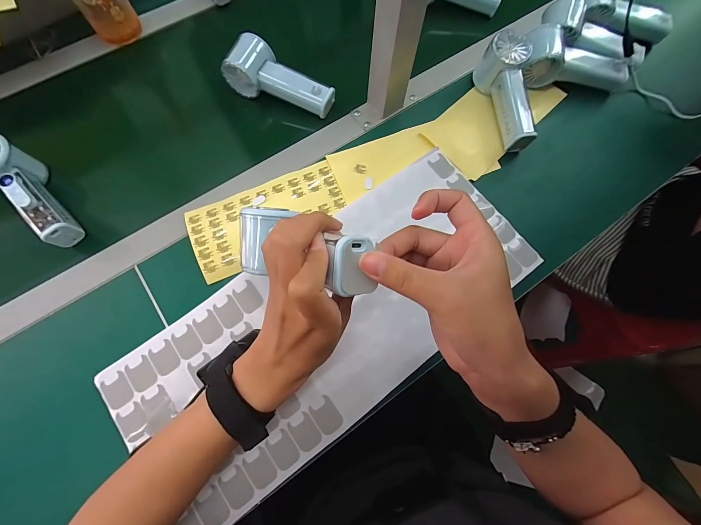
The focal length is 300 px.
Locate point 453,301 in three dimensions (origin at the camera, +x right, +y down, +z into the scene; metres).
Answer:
(0.059, 0.022, 0.168)

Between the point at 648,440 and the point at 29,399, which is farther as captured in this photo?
the point at 648,440

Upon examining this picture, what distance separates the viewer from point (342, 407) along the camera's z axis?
300 mm

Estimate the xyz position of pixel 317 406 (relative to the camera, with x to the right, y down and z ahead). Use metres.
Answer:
(-0.034, 0.146, 0.300)

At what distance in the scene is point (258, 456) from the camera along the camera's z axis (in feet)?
0.96

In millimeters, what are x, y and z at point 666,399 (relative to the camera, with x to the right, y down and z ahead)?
(1001, 434, 939)

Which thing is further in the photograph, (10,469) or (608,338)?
(608,338)

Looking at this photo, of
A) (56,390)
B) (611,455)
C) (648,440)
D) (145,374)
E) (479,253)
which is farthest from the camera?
(648,440)

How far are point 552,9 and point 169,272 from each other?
65.5cm

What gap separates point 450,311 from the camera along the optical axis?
172mm

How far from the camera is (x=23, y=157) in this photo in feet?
1.19

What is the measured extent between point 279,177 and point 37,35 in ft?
1.50

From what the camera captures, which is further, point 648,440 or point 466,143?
point 648,440

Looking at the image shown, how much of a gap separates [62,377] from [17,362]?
0.150 ft

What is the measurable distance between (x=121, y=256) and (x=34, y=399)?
7.11 inches

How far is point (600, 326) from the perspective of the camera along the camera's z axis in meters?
0.68

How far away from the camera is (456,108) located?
1.429 ft

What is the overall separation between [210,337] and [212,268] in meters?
0.08

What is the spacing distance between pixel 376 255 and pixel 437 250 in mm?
54

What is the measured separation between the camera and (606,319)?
2.129ft

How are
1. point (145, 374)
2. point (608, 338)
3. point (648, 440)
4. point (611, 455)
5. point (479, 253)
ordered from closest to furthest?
point (479, 253)
point (611, 455)
point (145, 374)
point (608, 338)
point (648, 440)

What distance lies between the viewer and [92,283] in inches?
14.13

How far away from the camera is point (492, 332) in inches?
6.56
